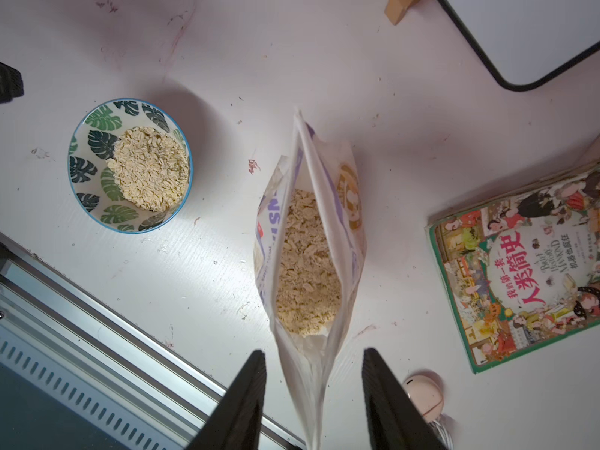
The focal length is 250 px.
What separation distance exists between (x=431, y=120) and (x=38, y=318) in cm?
52.5

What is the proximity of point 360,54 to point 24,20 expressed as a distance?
38.6 cm

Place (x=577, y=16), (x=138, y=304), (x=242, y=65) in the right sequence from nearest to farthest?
(x=577, y=16) → (x=242, y=65) → (x=138, y=304)

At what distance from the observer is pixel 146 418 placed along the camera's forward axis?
0.330 m

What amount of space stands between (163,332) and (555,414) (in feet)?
1.645

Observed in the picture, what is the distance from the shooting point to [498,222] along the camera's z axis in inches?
10.89

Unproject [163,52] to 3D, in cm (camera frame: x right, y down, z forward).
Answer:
(-15.6, -18.5, 29.4)

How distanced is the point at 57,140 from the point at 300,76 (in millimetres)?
294

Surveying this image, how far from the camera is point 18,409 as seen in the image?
33.7cm

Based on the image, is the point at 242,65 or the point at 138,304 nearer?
the point at 242,65

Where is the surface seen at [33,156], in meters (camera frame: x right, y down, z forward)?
(-0.315, -0.076, 0.311)

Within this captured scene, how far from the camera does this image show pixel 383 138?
0.290m

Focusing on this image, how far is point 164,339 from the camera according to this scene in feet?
1.057

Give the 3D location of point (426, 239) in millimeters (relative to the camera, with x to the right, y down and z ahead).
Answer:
(153, 16, 297)

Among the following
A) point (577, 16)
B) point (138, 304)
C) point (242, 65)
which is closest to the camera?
point (577, 16)

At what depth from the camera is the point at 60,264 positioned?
1.053 feet

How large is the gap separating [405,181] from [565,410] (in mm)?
338

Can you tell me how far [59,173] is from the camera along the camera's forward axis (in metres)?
0.311

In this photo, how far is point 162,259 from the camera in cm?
31.4

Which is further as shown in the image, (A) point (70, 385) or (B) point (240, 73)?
(A) point (70, 385)

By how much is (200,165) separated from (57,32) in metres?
0.213

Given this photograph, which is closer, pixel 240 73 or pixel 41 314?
pixel 240 73

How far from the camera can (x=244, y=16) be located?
0.286m
